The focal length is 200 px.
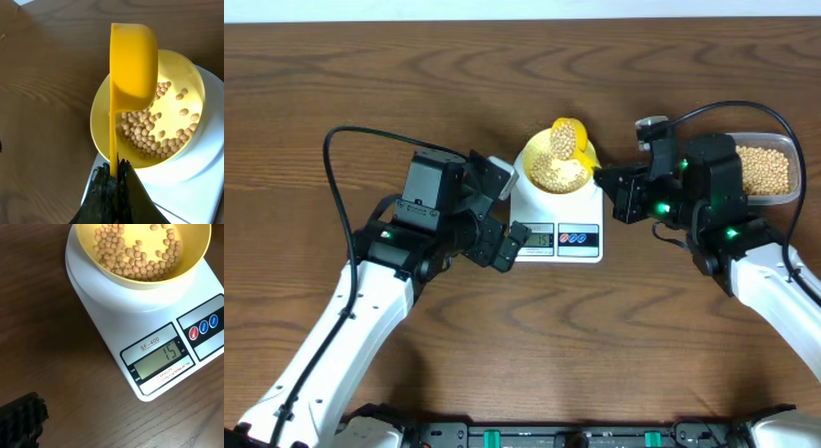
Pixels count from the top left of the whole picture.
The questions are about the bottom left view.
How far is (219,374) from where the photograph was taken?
227 mm

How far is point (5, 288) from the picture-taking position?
0.821 feet

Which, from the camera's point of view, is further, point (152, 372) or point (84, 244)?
point (152, 372)

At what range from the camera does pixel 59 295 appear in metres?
0.248

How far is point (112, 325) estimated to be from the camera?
0.216 m

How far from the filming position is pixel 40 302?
9.71 inches

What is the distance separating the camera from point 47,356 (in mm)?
235

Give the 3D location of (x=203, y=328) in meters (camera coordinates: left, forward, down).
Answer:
(-0.105, 0.217, -0.009)

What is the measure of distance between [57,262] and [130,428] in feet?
0.693

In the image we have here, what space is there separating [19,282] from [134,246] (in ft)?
0.458

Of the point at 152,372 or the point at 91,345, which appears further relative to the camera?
the point at 91,345

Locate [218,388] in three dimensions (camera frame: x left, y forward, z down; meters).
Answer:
(-0.127, 0.224, 0.063)

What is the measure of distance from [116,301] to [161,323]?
55mm

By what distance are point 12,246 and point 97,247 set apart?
11.9 cm

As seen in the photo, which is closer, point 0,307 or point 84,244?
point 84,244

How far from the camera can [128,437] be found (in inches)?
8.57

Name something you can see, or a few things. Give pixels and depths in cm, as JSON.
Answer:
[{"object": "display", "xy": [160, 356], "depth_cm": 21.3}]

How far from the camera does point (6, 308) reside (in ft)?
0.807
